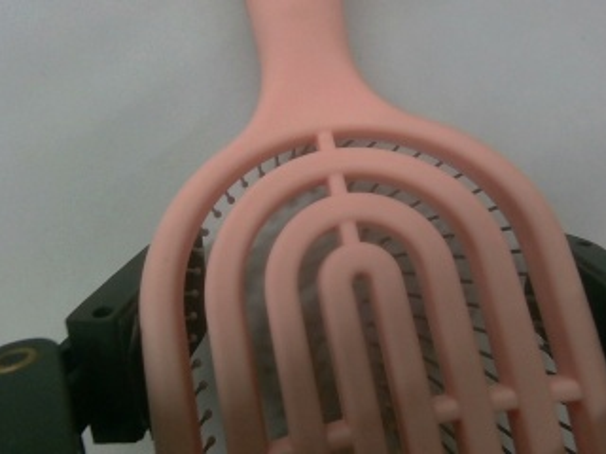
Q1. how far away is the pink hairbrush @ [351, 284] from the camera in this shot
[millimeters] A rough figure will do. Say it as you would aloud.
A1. Sixty-four millimetres

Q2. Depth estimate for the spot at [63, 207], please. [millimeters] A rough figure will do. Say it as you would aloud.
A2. One hundred twelve millimetres

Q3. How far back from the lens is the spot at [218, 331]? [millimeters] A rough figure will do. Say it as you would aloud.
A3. Sixty-two millimetres

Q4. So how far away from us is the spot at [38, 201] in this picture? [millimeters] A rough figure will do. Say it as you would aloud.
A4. One hundred twelve millimetres

